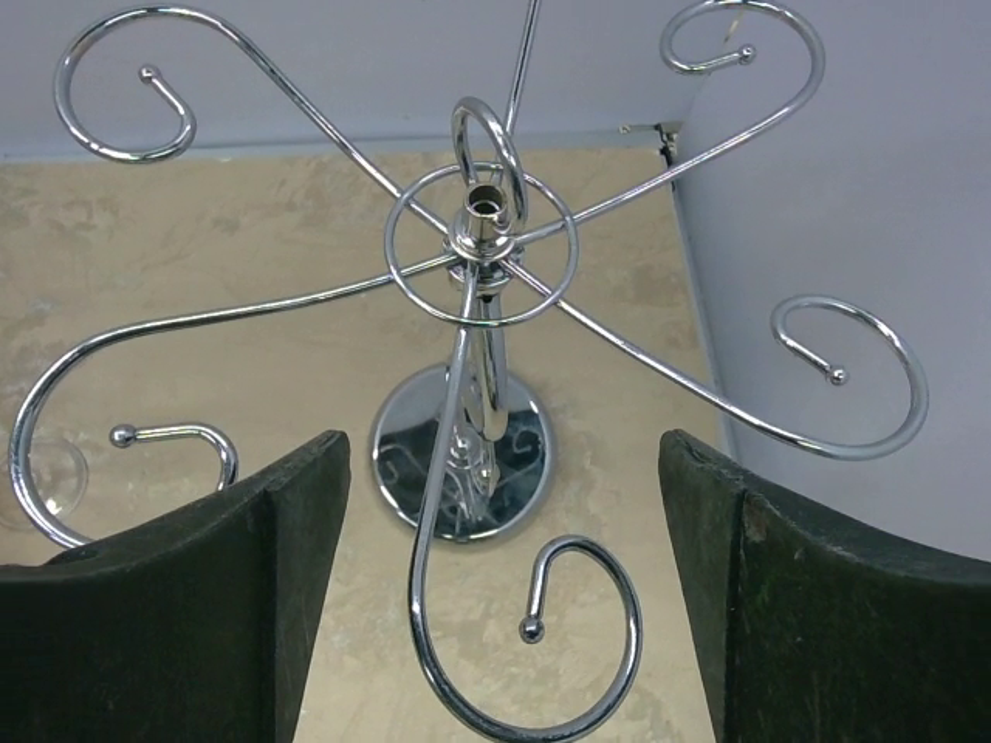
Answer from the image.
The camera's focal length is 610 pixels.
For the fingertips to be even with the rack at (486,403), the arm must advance 0.06 m.
